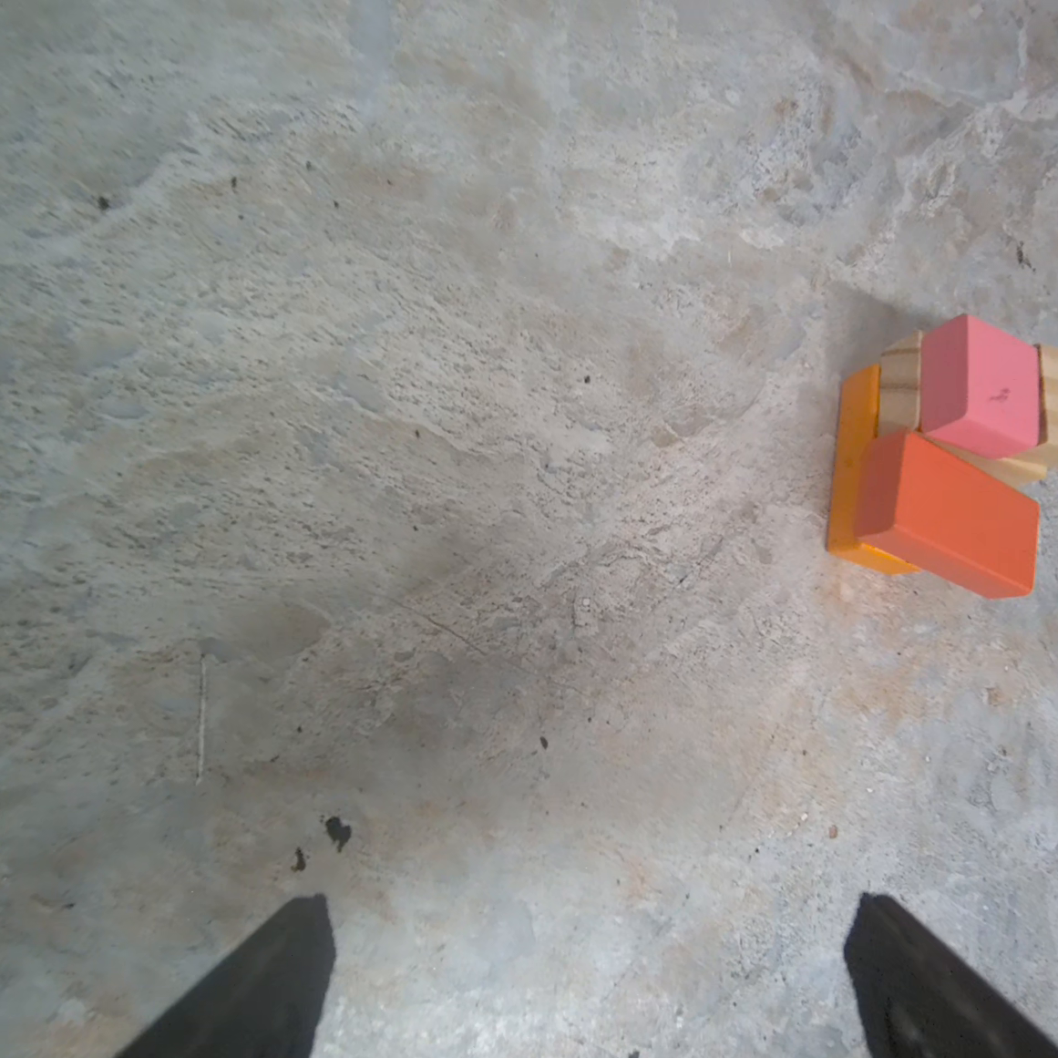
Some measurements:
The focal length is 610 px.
What's the grasp width for the pink block at (982,368)?
Answer: About 3.5 cm.
How far into the scene is the orange block at (940,516), counting from the camera?
Answer: About 17.8 cm.
Depth to the pink block at (982,368), please.
Answer: About 17.0 cm.
